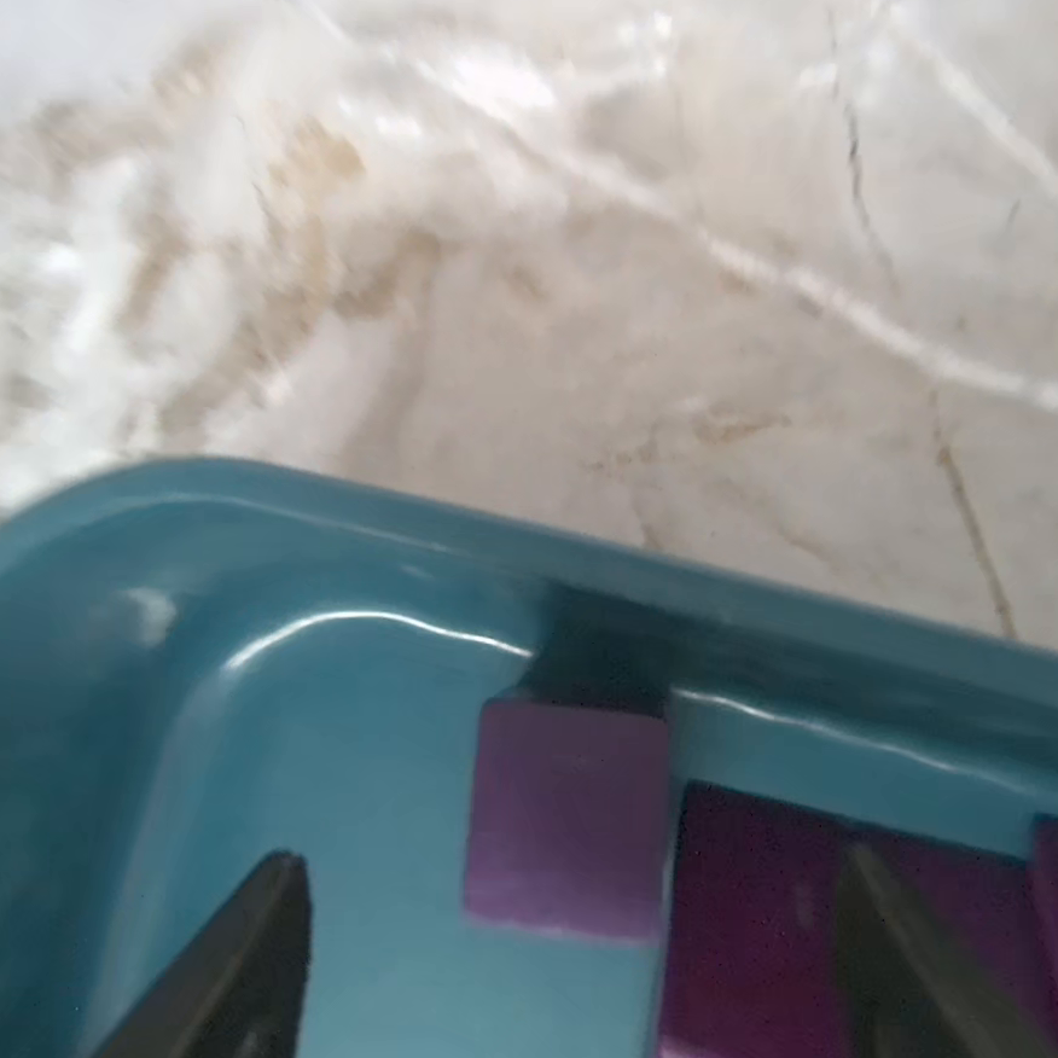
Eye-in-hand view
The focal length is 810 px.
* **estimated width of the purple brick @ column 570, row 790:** 1.2 inches
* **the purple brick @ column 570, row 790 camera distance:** 4.8 inches
